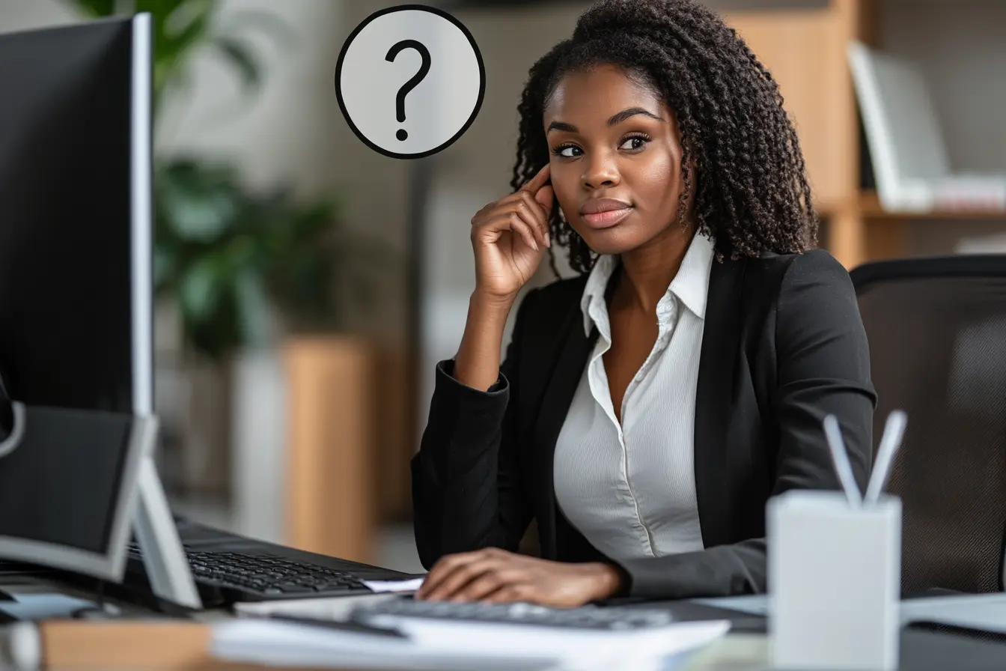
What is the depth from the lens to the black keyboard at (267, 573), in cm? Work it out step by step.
Opposite edges: (194, 579), (361, 581)
Real size parallel to the image plane ~ 14.5 cm
Size in pixels = sqrt((361 - 194)**2 + (581 - 579)**2) = 167 px
Focal length ~ 2510 px
Depth = focal length * real size / size in pixels = 2510 * 14.5 / 167 = 217.9 cm
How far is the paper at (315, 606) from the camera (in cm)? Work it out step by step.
Opposite edges: (233, 607), (396, 596)
Real size parallel to the image plane ~ 13.5 cm
Size in pixels = sqrt((396 - 233)**2 + (607 - 596)**2) = 163 px
Depth = focal length * real size / size in pixels = 2510 * 13.5 / 163 = 207.9 cm
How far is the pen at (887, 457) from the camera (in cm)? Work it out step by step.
Opposite edges: (900, 410), (871, 504)
Real size parallel to the image plane ~ 7.4 cm
Size in pixels = sqrt((900 - 871)**2 + (504 - 410)**2) = 98 px
Depth = focal length * real size / size in pixels = 2510 * 7.4 / 98 = 189.5 cm
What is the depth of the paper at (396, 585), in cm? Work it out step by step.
Opposite edges: (361, 583), (423, 580)
Real size parallel to the image plane ~ 5.4 cm
Size in pixels = sqrt((423 - 361)**2 + (583 - 580)**2) = 62 px
Depth = focal length * real size / size in pixels = 2510 * 5.4 / 62 = 218.6 cm
